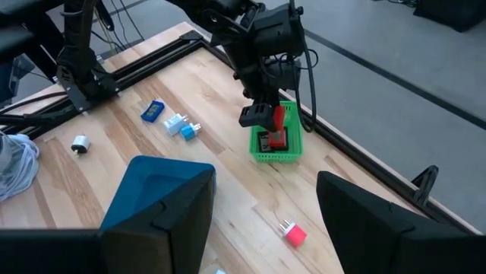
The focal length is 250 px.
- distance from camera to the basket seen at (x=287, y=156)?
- 52.8cm
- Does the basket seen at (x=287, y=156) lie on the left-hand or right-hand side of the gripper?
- Right
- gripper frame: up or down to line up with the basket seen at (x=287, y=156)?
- Down
